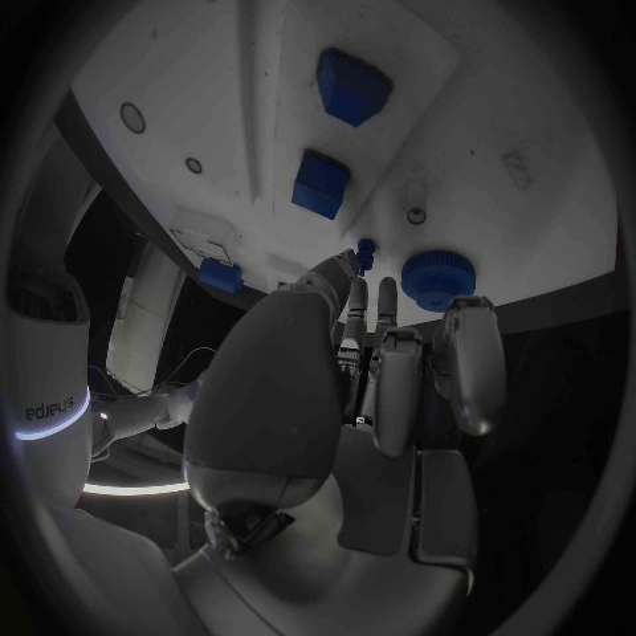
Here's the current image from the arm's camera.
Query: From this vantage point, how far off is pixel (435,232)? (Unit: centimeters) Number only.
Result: 9.5
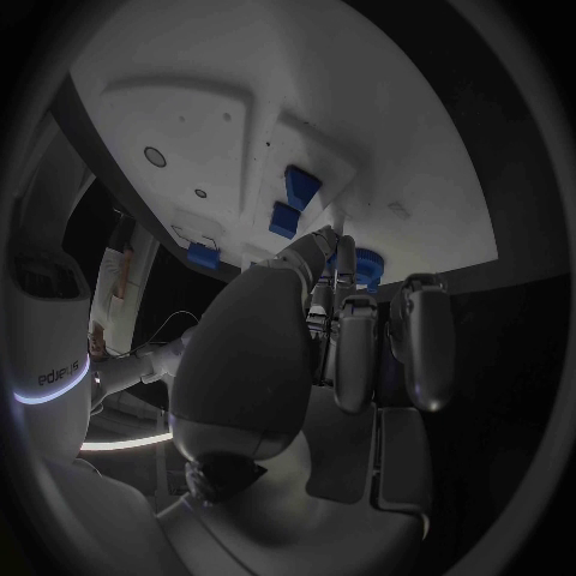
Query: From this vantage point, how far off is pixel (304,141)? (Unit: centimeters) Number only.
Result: 7.3
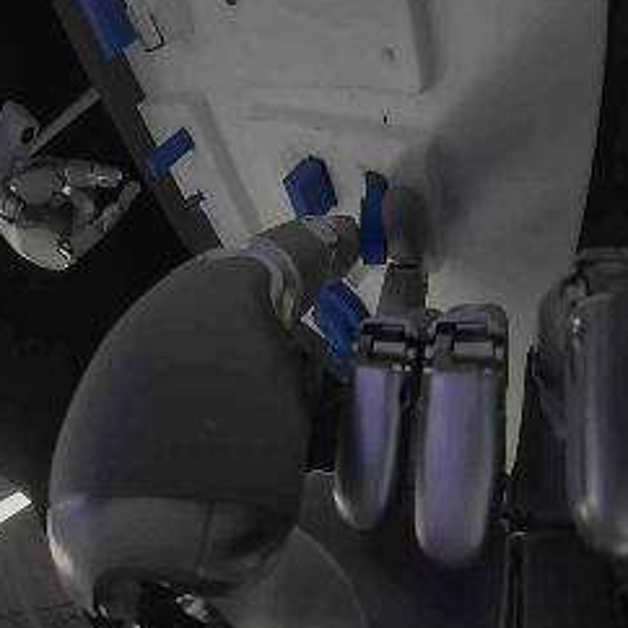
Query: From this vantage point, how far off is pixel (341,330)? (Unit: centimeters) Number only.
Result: 24.9
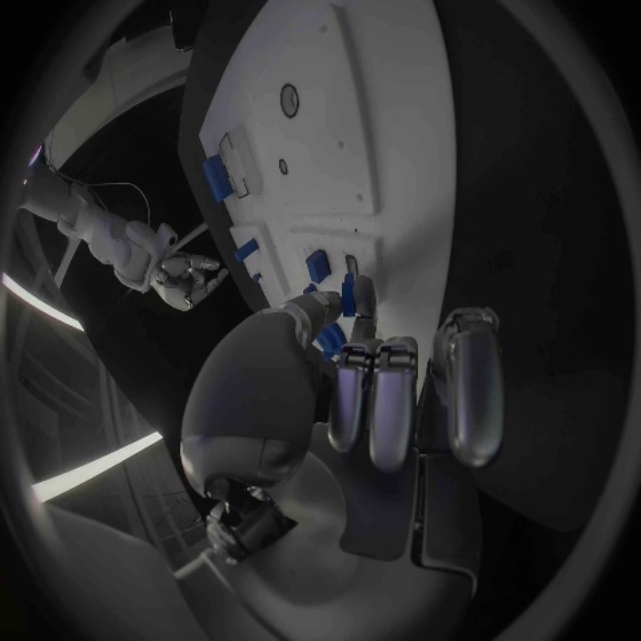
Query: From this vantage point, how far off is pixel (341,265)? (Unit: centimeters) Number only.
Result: 16.7
